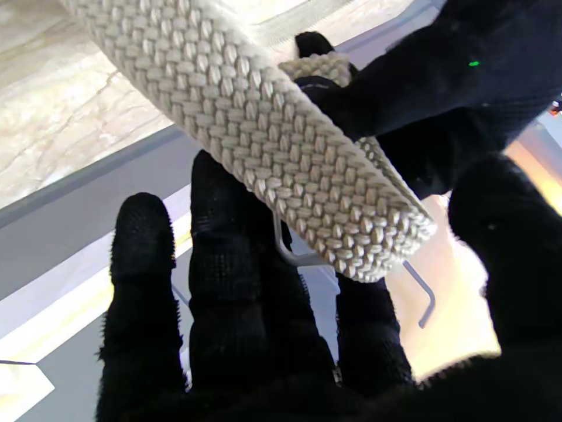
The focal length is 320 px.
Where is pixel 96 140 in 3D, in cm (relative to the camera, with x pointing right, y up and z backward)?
(-20.1, 7.7, -35.3)

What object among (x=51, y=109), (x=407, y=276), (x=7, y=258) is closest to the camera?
(x=51, y=109)

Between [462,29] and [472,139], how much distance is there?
0.141ft

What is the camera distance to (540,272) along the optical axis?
57 millimetres

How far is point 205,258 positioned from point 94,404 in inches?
12.54

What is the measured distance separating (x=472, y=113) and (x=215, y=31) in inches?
3.93

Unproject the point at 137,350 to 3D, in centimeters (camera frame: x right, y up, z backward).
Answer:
(-4.0, -3.9, -9.0)

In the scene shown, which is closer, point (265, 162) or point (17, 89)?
point (265, 162)

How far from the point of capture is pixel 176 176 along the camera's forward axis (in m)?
0.426

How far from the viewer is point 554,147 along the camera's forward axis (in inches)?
30.59

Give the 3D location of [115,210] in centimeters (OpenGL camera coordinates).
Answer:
(-19.7, 0.1, -38.4)

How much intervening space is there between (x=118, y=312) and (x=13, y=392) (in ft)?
1.009

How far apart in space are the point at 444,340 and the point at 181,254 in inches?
15.36

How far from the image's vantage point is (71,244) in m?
0.355

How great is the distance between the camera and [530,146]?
0.745 meters

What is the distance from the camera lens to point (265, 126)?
8.6cm

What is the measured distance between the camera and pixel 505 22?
0.319 ft

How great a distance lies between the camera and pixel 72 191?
37.8 centimetres

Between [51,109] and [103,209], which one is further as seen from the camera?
[103,209]

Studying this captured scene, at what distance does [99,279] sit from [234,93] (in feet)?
1.112

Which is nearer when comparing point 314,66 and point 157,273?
point 157,273

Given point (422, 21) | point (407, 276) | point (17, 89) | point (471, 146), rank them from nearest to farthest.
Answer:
point (471, 146) < point (17, 89) < point (407, 276) < point (422, 21)

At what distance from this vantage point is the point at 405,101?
0.355 feet
